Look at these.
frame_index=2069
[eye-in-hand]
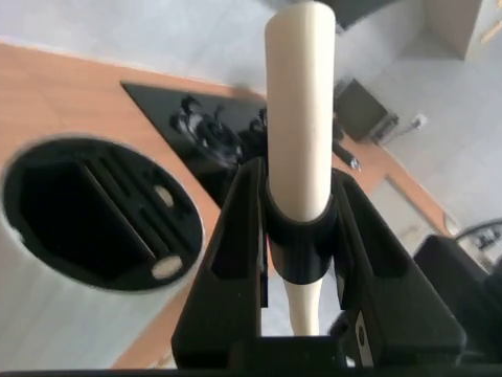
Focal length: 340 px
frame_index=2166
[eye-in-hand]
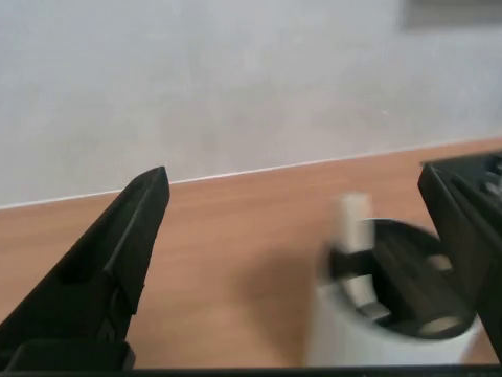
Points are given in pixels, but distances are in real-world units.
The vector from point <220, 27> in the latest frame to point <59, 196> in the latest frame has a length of 51 cm.
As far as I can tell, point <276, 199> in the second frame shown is 73 cm from the camera.
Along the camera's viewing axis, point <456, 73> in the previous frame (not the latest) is 144 cm out.
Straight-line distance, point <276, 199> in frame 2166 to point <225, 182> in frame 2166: 13 cm.
